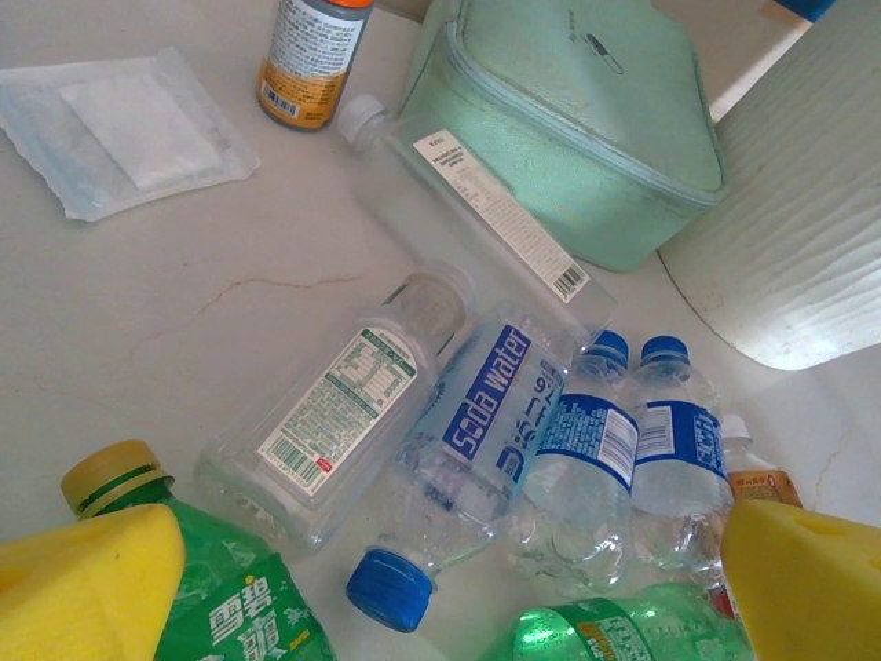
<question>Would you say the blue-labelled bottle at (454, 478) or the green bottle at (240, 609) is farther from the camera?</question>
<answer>That's the blue-labelled bottle.</answer>
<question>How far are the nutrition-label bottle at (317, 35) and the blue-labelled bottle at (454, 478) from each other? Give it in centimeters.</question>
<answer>approx 24.4 centimeters</answer>
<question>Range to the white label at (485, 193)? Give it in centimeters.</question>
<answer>It's about 31.2 centimeters away.</answer>
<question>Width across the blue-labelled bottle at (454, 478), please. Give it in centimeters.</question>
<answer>Roughly 5.3 centimeters.</answer>
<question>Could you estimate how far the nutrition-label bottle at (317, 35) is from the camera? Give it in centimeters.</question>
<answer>It's 29.4 centimeters away.</answer>
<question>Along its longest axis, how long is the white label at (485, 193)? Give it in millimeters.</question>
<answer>Roughly 123 millimeters at its longest.</answer>
